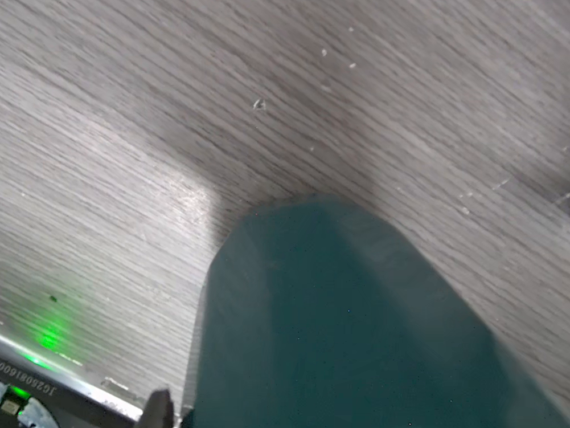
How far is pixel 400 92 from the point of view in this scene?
14.7 cm

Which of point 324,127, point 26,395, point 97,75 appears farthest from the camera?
point 26,395

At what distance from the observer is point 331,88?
0.143 meters

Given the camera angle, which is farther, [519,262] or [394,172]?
[519,262]

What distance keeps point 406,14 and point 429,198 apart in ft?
0.216

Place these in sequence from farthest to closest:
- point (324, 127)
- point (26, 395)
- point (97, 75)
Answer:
point (26, 395)
point (324, 127)
point (97, 75)

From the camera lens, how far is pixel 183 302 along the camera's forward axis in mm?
173

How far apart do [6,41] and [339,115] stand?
124 millimetres

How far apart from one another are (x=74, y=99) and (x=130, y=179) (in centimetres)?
3.6

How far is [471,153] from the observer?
6.35 inches

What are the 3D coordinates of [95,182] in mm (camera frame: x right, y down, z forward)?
(-78, -12, 144)

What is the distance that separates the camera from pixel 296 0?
0.423ft

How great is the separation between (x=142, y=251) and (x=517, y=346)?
0.580 ft

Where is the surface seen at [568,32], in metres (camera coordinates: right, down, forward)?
(0.091, -0.057, 0.148)

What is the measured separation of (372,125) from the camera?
151 mm

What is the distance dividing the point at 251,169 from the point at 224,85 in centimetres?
3.2

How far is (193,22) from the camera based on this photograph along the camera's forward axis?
12.6 centimetres

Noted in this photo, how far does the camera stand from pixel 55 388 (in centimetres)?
17.9

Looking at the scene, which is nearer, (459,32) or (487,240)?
(459,32)

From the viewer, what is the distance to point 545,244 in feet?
0.601

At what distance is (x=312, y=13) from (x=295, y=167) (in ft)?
0.169

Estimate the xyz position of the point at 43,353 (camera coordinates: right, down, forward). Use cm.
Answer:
(-12.2, 6.7, 17.5)

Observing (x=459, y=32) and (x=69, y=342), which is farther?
(x=69, y=342)
